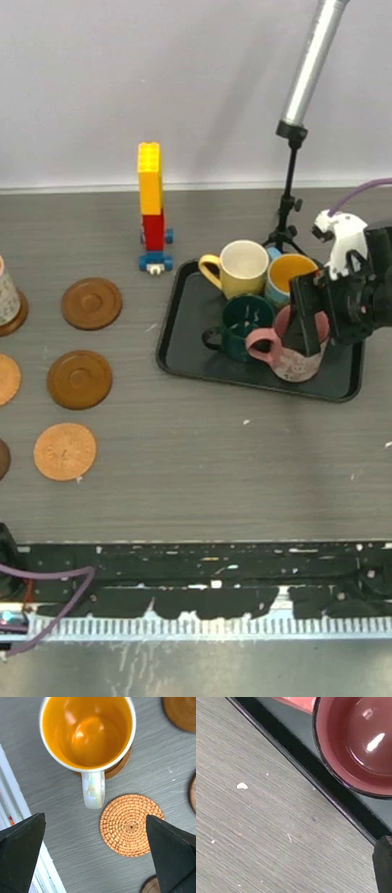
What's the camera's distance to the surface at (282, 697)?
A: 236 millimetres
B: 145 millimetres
A: 236 millimetres
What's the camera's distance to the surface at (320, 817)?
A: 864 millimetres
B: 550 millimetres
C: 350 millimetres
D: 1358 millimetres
C: 350 millimetres
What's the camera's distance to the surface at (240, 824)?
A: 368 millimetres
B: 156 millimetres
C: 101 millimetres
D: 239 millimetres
A: 368 millimetres
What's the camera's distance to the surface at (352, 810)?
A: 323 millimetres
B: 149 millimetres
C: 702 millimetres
A: 323 millimetres
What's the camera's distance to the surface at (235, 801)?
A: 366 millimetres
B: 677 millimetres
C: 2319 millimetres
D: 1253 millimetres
A: 366 millimetres
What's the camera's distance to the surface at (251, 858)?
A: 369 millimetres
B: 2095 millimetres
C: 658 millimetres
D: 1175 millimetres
A: 369 millimetres
